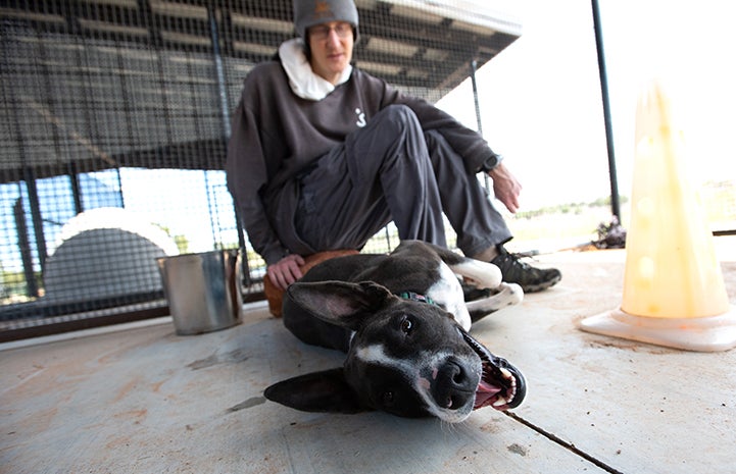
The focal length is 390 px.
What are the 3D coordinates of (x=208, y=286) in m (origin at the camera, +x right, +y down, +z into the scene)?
(-0.99, 0.31, 2.43)

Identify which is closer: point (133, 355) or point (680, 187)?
point (680, 187)

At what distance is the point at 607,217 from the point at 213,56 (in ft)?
14.5

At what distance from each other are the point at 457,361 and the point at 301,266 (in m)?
1.51

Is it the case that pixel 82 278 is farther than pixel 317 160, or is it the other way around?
pixel 82 278

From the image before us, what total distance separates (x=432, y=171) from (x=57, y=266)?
124 inches

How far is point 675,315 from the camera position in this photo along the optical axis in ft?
4.07

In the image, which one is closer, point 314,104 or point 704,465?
point 704,465

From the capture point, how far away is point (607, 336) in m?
1.36

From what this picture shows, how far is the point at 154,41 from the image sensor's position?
138 inches

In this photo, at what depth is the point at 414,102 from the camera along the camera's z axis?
265 centimetres

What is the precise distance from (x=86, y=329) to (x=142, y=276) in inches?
24.1

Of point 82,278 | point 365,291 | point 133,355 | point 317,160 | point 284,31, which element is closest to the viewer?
point 365,291

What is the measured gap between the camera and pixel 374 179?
2191mm

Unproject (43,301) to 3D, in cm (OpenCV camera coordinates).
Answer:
(-258, 51, 312)

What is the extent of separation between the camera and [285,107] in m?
2.41

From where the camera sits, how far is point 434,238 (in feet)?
6.97

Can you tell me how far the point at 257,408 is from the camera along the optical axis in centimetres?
115

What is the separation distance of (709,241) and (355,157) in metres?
1.56

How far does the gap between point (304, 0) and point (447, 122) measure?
1109 millimetres

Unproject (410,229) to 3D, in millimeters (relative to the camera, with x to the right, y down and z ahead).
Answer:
(226, -38, 2064)

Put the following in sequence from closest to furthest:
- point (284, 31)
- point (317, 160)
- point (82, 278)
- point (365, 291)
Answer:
point (365, 291), point (317, 160), point (82, 278), point (284, 31)

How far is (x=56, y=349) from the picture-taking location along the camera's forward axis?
2496 millimetres
